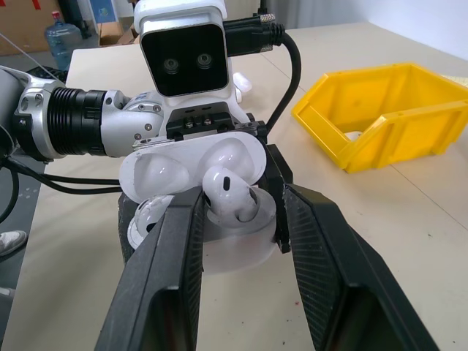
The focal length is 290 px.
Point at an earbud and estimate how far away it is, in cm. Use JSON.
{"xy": [231, 199], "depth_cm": 10.0}
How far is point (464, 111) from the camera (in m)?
0.334
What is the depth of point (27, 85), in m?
0.225
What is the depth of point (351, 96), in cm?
40.9
